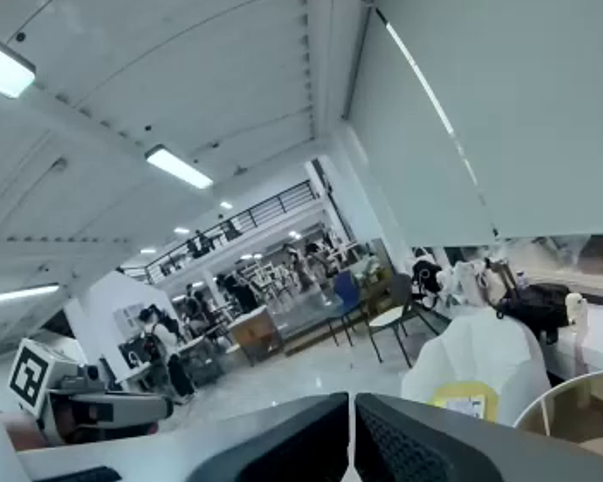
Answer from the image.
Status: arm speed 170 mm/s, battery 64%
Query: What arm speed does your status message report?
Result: 170 mm/s
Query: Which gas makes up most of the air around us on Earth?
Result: Nitrogen
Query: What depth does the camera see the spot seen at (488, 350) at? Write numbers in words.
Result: ninety-three centimetres
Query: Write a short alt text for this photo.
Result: A tilted wrist-camera view of a large white workspace with chairs, people, a railed upper level and ceiling lights.
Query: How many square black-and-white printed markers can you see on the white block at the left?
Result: There is one black-and-white marker on it.
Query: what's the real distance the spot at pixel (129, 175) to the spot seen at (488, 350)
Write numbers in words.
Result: three hundred forty-eight centimetres
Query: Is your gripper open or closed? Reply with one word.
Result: Closed
